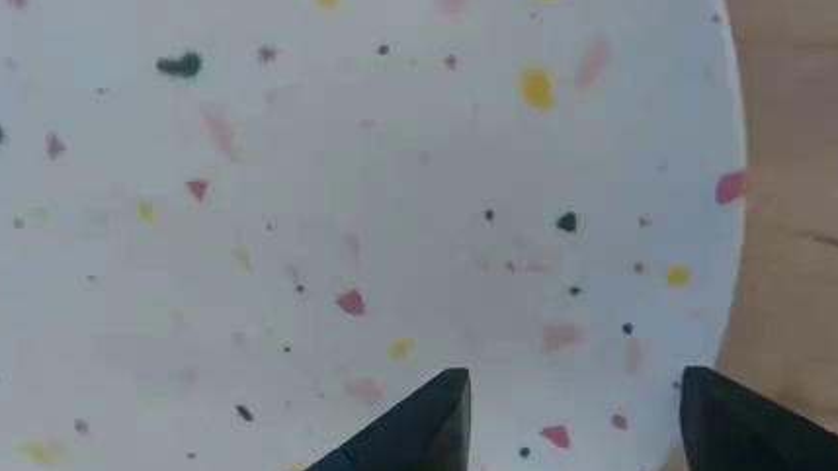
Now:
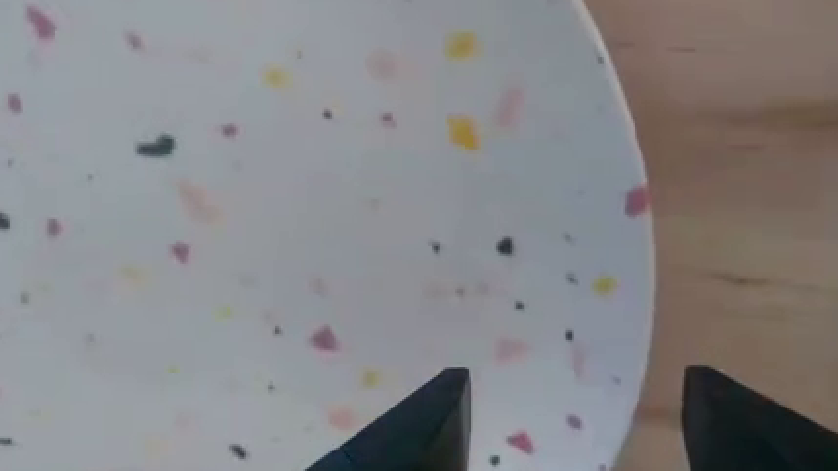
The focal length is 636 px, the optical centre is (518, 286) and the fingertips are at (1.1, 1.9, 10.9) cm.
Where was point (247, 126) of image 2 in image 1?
[287, 51]
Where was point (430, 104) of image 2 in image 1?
[503, 50]
